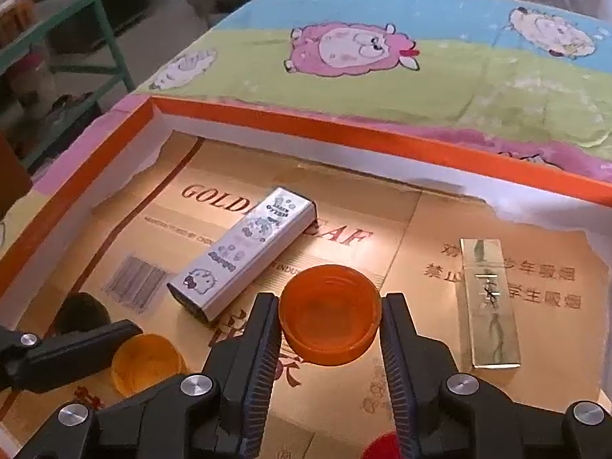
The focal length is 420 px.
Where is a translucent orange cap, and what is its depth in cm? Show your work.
Position in the image: (332, 309)
Edge pixels: (330, 265), (330, 365)
Apparent size = 365 - 265 = 100 px
Actual size: about 3.0 cm
Distance from the camera = focal length * actual size / apparent size = 420 * 3.0 / 100 = 12.6 cm
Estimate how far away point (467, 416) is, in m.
0.071
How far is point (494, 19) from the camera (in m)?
0.361
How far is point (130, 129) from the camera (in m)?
0.249
